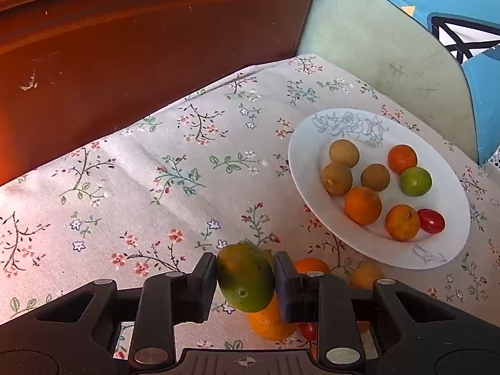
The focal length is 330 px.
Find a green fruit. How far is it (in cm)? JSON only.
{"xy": [246, 277], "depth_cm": 13.7}
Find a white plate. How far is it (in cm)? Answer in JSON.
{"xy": [375, 134], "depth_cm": 35.3}
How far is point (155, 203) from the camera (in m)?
0.246
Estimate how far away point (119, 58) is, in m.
0.252
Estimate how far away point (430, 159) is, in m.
0.337
